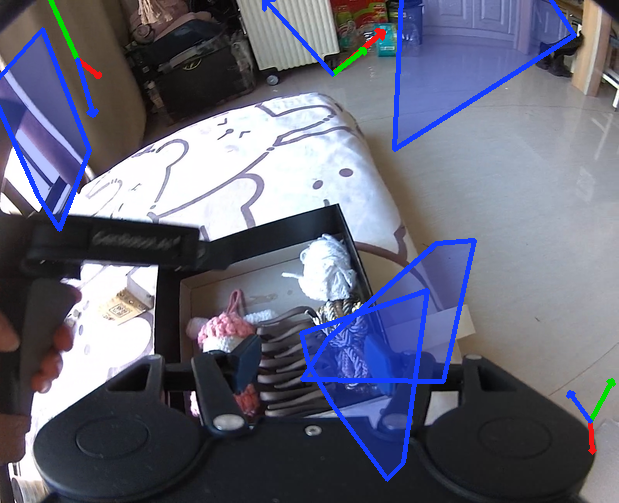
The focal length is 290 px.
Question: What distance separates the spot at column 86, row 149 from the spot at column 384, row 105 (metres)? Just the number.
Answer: 0.921

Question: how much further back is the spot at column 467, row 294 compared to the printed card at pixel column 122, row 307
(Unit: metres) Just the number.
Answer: 0.139

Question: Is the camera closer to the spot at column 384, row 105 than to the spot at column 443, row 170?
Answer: no

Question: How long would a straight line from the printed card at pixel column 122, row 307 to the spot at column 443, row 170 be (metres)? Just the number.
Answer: 0.681

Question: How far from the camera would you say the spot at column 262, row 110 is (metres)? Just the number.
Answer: 0.536

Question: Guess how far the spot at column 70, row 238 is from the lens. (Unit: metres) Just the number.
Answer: 0.085

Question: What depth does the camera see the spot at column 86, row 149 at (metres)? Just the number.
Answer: 0.583

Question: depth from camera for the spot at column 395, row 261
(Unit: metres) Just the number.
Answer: 0.313

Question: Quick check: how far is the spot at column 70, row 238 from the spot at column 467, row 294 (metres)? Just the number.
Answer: 0.510

